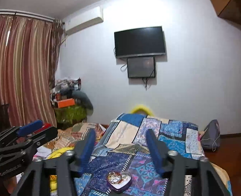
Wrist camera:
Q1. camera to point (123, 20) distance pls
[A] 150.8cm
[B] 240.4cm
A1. [A] 150.8cm

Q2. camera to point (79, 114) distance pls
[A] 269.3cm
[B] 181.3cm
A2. [B] 181.3cm

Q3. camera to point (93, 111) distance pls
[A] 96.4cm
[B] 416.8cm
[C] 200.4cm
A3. [C] 200.4cm

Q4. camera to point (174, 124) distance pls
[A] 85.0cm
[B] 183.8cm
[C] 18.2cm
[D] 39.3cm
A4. [A] 85.0cm

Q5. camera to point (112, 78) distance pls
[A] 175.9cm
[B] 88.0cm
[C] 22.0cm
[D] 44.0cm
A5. [A] 175.9cm

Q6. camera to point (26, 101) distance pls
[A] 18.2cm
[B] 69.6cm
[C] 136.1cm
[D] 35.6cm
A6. [C] 136.1cm

